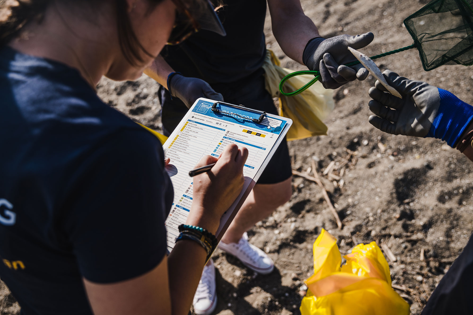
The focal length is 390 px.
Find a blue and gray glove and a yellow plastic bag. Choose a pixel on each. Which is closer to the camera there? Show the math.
Blue and gray glove: pixel (336, 58), depth ~ 84.0 cm
Yellow plastic bag: pixel (300, 103), depth ~ 108.3 cm
Comparison: 84.0 < 108.3
Answer: blue and gray glove
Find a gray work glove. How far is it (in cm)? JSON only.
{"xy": [405, 108], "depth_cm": 78.8}
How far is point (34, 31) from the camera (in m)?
0.483
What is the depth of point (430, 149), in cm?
129.3
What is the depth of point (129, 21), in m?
0.508
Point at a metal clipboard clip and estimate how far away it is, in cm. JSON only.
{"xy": [239, 107], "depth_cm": 83.4}
